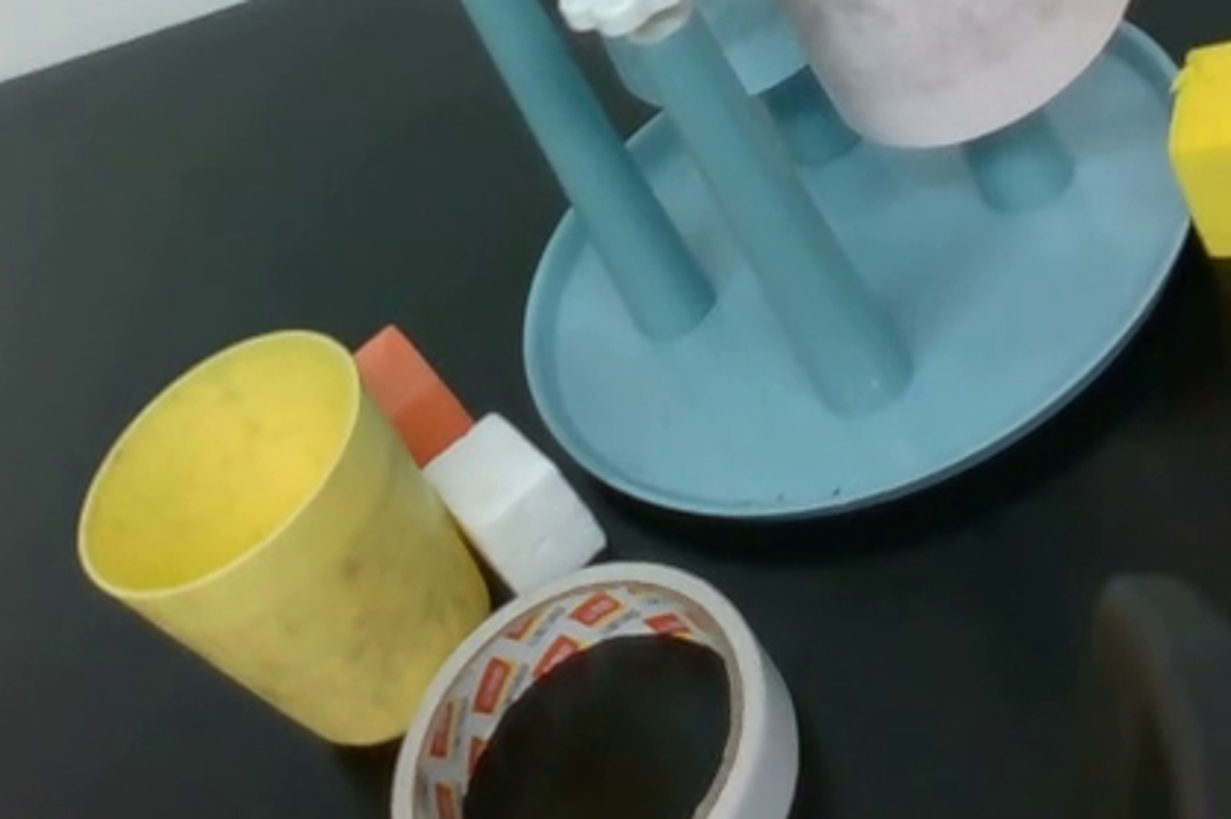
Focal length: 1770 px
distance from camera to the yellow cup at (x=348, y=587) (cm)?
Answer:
37.7 centimeters
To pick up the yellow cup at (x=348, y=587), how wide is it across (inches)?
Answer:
2.5 inches
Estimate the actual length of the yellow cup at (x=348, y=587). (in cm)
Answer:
9.0 centimeters
